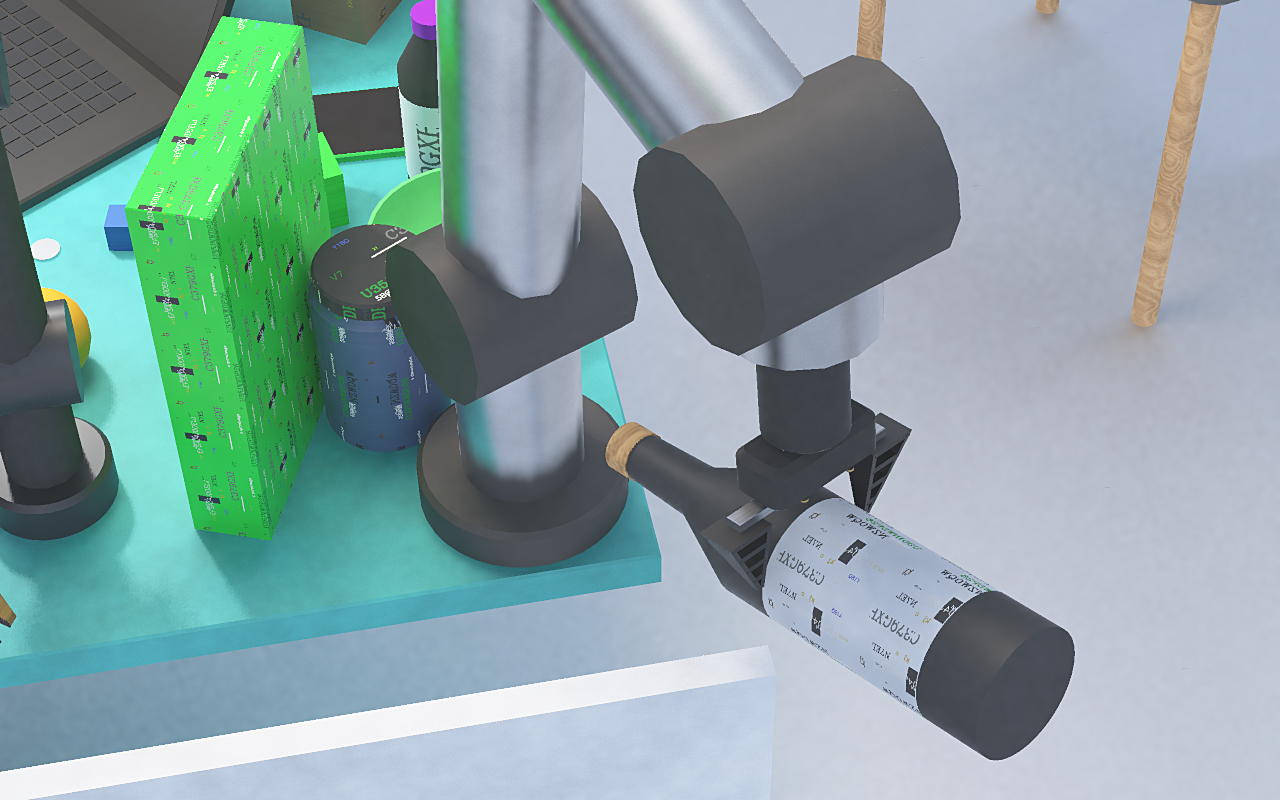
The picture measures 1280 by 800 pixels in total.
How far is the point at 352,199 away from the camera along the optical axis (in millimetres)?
1880

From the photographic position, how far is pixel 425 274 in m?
1.485

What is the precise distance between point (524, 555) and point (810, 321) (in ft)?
1.561

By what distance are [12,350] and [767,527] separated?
0.539 m

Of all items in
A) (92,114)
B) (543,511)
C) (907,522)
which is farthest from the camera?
(907,522)

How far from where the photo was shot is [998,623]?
123.4cm

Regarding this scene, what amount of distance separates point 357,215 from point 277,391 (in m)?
0.285

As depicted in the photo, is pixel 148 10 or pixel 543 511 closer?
pixel 543 511

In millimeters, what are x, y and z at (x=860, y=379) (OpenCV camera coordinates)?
(232, -22, 2609)

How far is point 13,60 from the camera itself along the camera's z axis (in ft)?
6.480

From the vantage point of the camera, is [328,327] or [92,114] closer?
[328,327]

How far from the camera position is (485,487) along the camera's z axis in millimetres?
1627

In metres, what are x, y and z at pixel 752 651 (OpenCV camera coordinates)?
(0.060, 0.135, 1.327)

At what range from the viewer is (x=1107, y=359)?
2.626 metres

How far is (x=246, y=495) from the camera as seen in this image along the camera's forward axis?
1621 millimetres

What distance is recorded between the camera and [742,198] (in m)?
1.135

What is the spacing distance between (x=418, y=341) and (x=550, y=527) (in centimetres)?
15.7
